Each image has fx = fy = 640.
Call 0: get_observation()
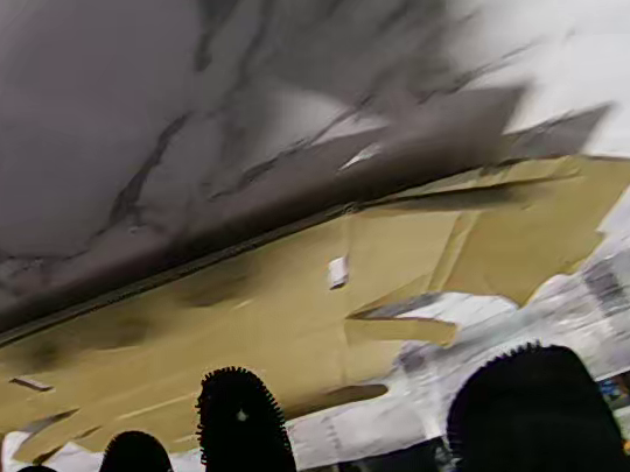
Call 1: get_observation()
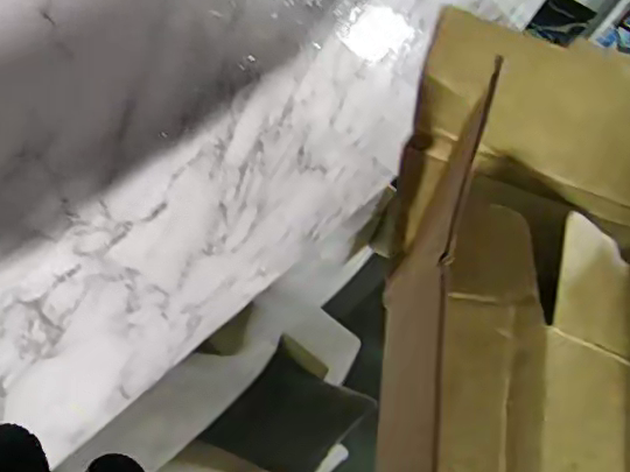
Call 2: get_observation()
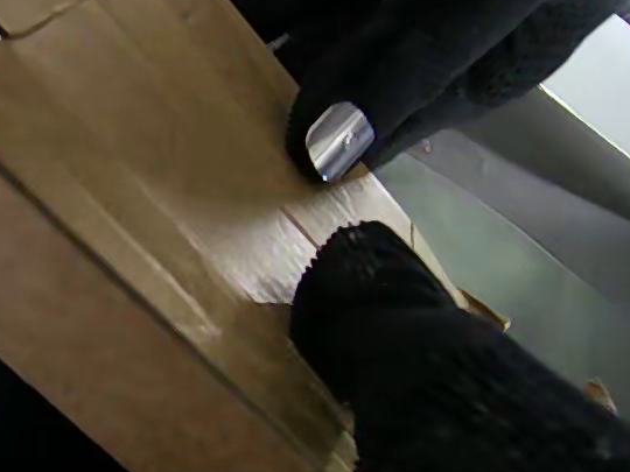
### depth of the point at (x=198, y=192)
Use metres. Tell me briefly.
Somewhere near 0.09 meters.

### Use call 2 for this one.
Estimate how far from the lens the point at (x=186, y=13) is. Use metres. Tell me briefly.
The point at (x=186, y=13) sits about 0.12 meters away.

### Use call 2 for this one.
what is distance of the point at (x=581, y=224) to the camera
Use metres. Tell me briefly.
Maybe 1.20 meters.

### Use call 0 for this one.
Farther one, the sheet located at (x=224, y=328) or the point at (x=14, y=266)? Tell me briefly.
That would be the sheet located at (x=224, y=328).

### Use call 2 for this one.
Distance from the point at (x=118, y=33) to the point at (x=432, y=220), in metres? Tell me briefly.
Close to 0.95 meters.

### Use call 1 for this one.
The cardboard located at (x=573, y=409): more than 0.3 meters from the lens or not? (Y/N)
N.

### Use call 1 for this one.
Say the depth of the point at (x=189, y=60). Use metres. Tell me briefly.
Estimated at 0.22 meters.

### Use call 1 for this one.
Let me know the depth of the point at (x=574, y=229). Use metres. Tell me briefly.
It's 0.17 meters away.

